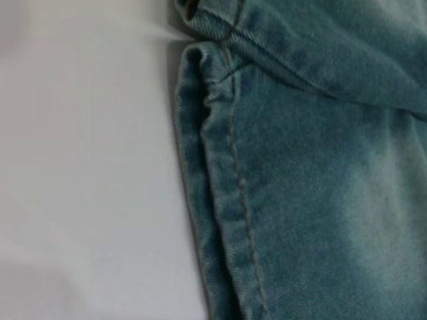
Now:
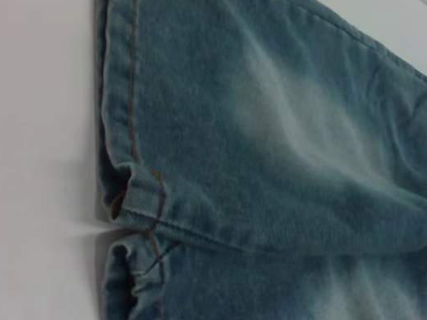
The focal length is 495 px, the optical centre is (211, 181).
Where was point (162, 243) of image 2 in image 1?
[233, 58]
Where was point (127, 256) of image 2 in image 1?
[201, 62]
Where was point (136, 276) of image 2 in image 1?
[210, 84]
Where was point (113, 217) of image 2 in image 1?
[188, 19]
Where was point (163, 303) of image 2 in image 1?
[232, 123]
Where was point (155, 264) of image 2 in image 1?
[228, 76]
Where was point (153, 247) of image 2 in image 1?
[226, 59]
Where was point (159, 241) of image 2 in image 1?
[231, 55]
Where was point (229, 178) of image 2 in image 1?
[301, 6]
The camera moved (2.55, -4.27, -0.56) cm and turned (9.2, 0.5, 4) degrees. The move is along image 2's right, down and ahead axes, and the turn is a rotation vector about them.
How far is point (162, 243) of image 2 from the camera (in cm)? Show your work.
Match in image 1: (233, 58)
Lens distortion: small
With the camera's turn undone = (233, 58) rotated by (-9.2, -0.5, -4) degrees = (222, 139)
Disparity in y = 139 - 243 = -104 px
Pixels from centre = 139 - 181 = -42 px
Depth = (focal length * move down - pixels from centre * move ahead) / disparity = (495 * (-4.27) - (-42) * (-0.56)) / (-104) = (-2113.65 - 23.52) / (-104) = -2137.17 / (-104) = 20.5 cm
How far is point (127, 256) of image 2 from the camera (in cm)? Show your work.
Match in image 1: (201, 62)
Lens distortion: small
With the camera's turn undone = (201, 62) rotated by (-9.2, -0.5, -4) degrees = (192, 145)
Disparity in y = 145 - 256 = -111 px
Pixels from centre = 145 - 181 = -36 px
Depth = (focal length * move down - pixels from centre * move ahead) / disparity = (495 * (-4.27) - (-36) * (-0.56)) / (-111) = (-2113.65 - 20.16) / (-111) = -2133.81 / (-111) = 19.2 cm
